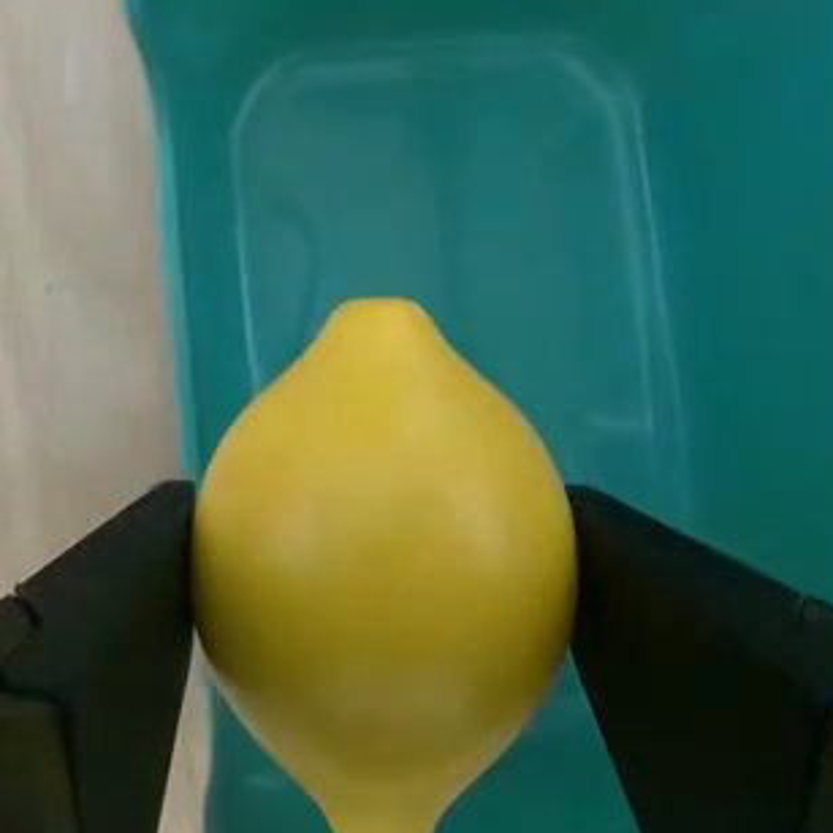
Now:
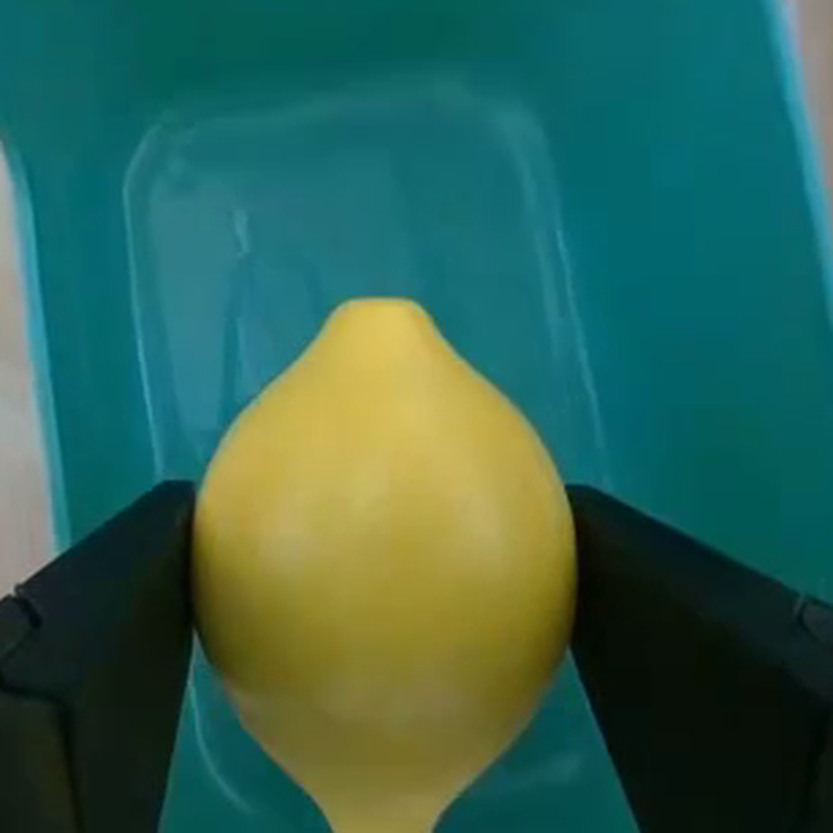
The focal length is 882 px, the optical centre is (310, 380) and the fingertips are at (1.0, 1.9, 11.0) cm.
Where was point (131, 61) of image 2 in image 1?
[264, 7]
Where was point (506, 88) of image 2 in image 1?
[611, 56]
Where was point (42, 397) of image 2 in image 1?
[175, 333]
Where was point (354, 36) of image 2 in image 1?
out of view
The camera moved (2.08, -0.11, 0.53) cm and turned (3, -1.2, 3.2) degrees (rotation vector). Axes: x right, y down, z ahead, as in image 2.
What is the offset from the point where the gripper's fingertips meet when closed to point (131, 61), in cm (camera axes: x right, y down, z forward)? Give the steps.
Match in image 1: (264, 7)
Lens distortion: small
With the camera's turn undone = (264, 7) rotated by (-3, 1.2, -3.2) degrees = (264, 63)
Shift in x = 264 - 131 = 133 px
Pixels from centre = 264 - 310 = -46 px
Depth = (focal length * move right - pixels from centre * move ahead) / shift = (882 * 2.08 - (-46) * 0.53) / 133 = (1834.56 - (-24.38)) / 133 = 1858.94 / 133 = 14.0 cm
Right of the camera = (x - centre x) * depth / focal length = (131 - 310) * 14.0 / 882 = -2.8 cm
Down from the camera = (y - centre y) * depth / focal length = (61 - 380) * 14.0 / 882 = -5.1 cm
Offset = (right, down, depth) - fingertips = (-2.8, -5.1, 14.0) - (1.0, 1.9, 11.0) = (-3.8, -7.0, 3.0) cm
Would closing now pinch that exact spot? no
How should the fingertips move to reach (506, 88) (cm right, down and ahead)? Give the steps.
Match in image 1: (611, 56)
Lens distortion: small
With the camera's turn undone = (611, 56) rotated by (-3, 1.2, -3.2) degrees = (609, 89)
Shift in x = 609 - 506 = 103 px
Pixels from centre = 609 - 310 = 299 px
Depth = (focal length * move right - pixels from centre * move ahead) / shift = (882 * 2.08 - 299 * 0.53) / 103 = (1834.56 - 158.47) / 103 = 1676.09 / 103 = 16.3 cm
Right of the camera = (x - centre x) * depth / focal length = (506 - 310) * 16.3 / 882 = 3.6 cm
Down from the camera = (y - centre y) * depth / focal length = (88 - 380) * 16.3 / 882 = -5.4 cm
Offset = (right, down, depth) - fingertips = (3.6, -5.4, 16.3) - (1.0, 1.9, 11.0) = (2.6, -7.3, 5.3) cm
Would closing now pinch that exact spot? no
